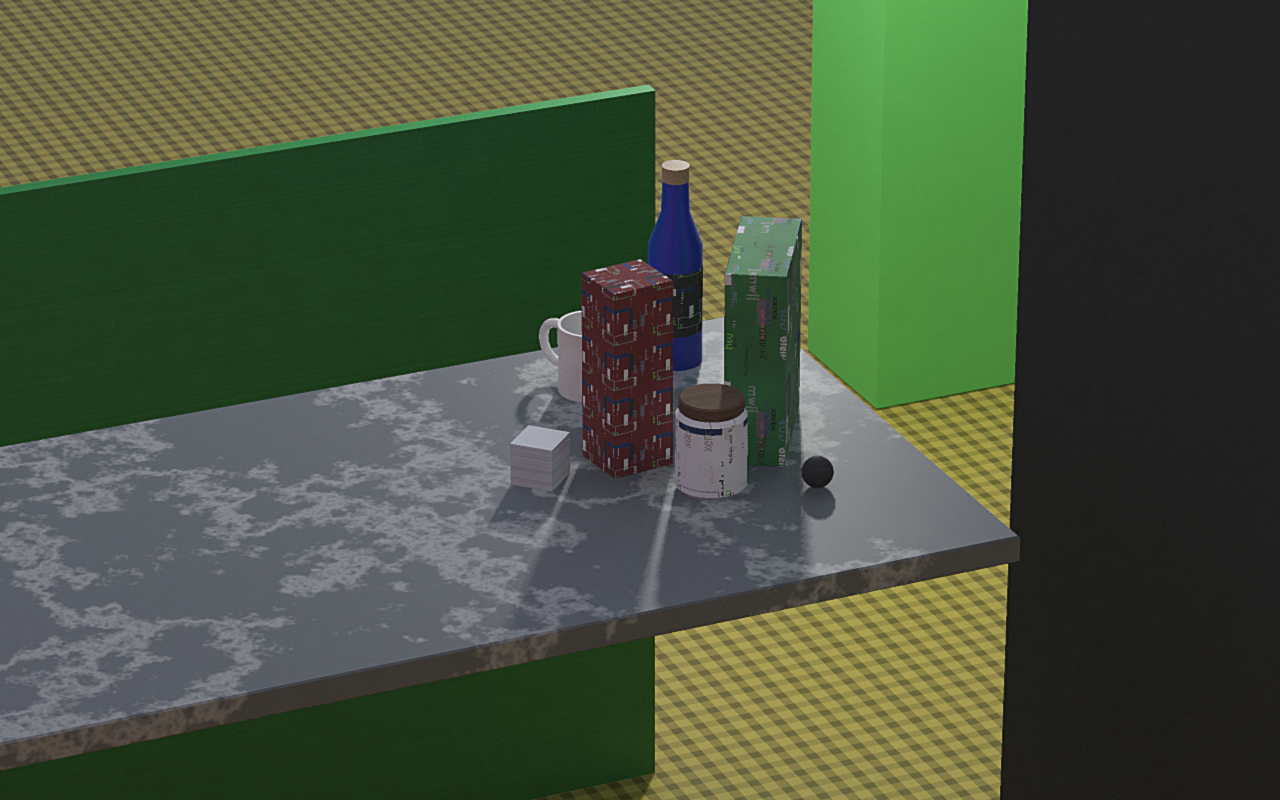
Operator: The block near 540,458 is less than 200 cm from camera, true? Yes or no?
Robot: No
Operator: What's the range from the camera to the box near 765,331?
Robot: Around 489 cm
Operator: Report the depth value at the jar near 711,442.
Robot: Around 484 cm
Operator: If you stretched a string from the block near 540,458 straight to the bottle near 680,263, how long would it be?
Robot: Around 35 cm
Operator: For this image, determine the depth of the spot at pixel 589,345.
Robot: Around 491 cm
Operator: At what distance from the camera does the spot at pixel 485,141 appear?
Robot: Around 545 cm
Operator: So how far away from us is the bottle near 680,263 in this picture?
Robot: Around 512 cm
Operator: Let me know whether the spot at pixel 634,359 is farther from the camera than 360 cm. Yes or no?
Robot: Yes
